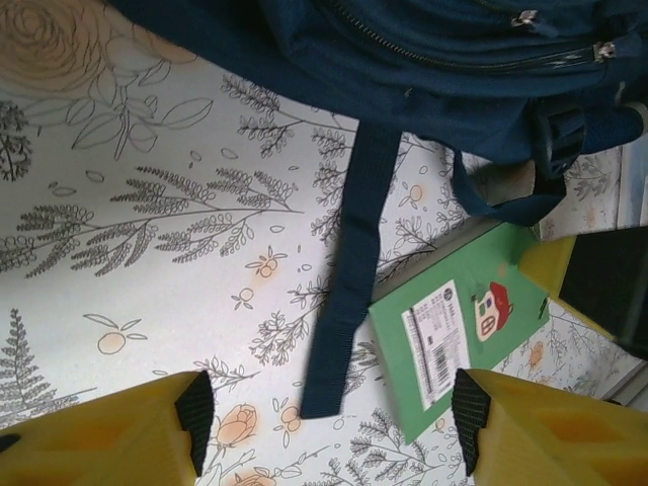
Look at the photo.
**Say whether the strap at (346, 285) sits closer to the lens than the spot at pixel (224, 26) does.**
No.

